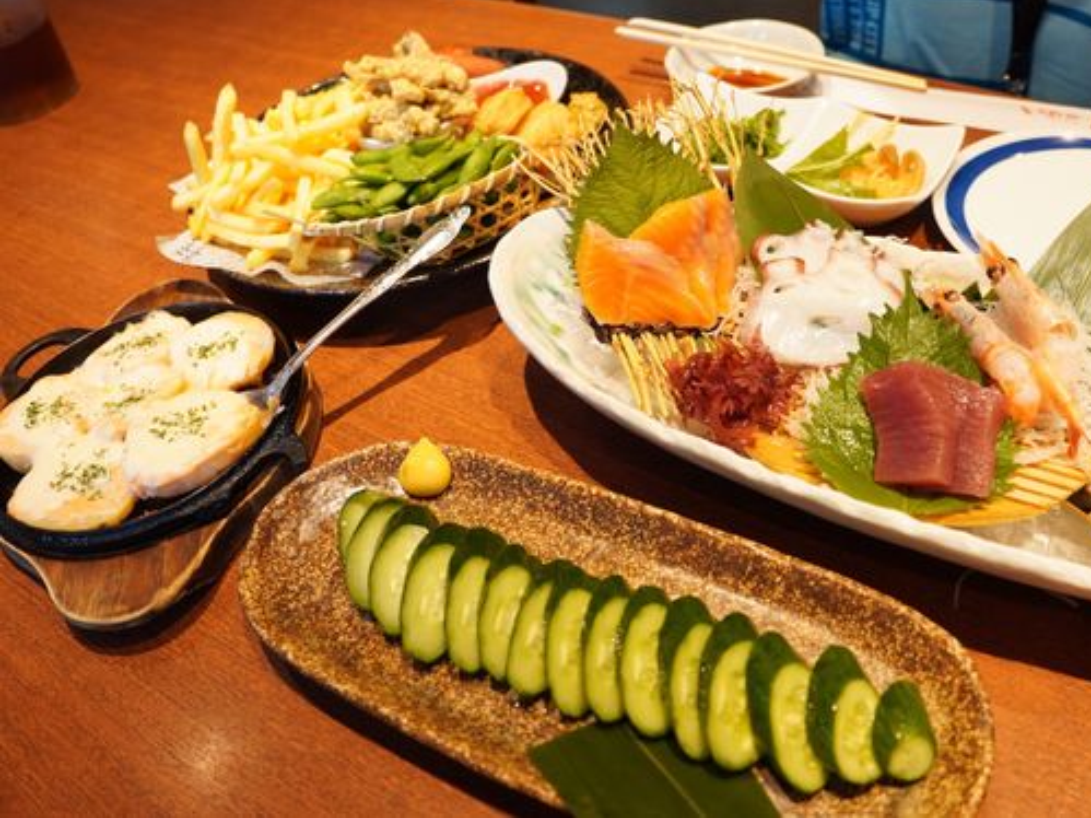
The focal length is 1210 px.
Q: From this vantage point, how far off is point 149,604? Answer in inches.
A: approximately 17.0 in
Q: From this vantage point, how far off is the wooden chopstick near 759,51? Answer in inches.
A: approximately 26.8 in
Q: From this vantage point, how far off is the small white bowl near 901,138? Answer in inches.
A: approximately 24.5 in
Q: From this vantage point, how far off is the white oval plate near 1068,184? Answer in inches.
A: approximately 23.3 in
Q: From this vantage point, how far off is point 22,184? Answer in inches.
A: approximately 26.5 in
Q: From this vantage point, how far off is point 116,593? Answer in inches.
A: approximately 17.2 in
